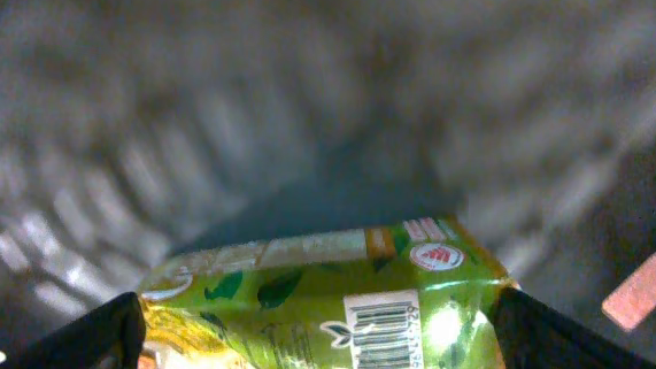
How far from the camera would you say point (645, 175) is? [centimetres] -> In camera coordinates, point (645, 175) has a depth of 13.6 cm.
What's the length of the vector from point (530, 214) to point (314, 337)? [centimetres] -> Point (314, 337) lies at a distance from point (530, 214) of about 9.7 cm.
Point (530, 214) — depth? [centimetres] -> The camera sees point (530, 214) at a depth of 14.4 cm.
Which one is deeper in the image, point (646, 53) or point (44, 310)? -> Of point (44, 310) and point (646, 53), the one sitting further away is point (44, 310).
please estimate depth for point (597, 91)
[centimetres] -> Along the camera's viewing axis, point (597, 91) is 13.0 cm out.
